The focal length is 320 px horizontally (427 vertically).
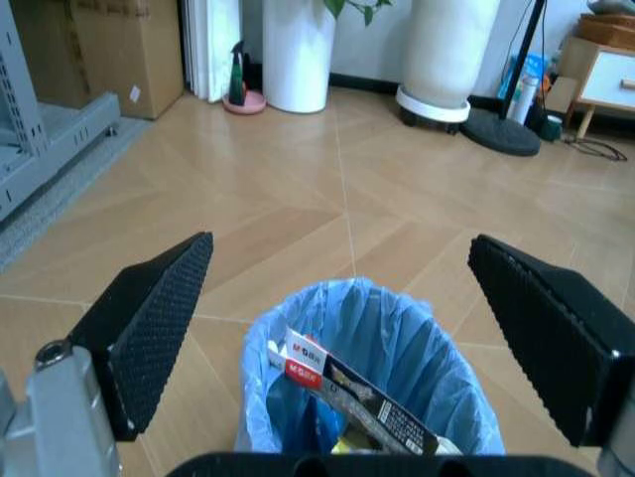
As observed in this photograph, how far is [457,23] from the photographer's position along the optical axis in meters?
1.450

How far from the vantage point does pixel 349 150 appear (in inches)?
55.33

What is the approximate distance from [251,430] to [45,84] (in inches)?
63.03

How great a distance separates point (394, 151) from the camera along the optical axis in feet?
4.806

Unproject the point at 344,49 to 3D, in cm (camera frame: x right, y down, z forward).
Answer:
(19.1, -90.4, 201.3)

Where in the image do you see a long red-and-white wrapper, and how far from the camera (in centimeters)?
(346, 390), 33.3 centimeters

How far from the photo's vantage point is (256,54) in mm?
1948

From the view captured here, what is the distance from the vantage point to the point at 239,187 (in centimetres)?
108.7

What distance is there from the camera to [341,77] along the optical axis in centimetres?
207.3

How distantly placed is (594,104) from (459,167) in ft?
3.801

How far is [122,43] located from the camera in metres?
1.237

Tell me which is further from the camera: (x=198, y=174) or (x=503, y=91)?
(x=503, y=91)

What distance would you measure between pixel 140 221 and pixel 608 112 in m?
2.809

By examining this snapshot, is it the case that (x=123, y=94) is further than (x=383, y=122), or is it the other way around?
(x=383, y=122)

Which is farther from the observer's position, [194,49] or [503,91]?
[503,91]

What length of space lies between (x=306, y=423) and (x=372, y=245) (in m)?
0.578

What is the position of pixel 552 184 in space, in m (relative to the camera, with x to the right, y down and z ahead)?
(1.074, -0.191, 1.433)

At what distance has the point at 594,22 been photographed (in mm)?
1807
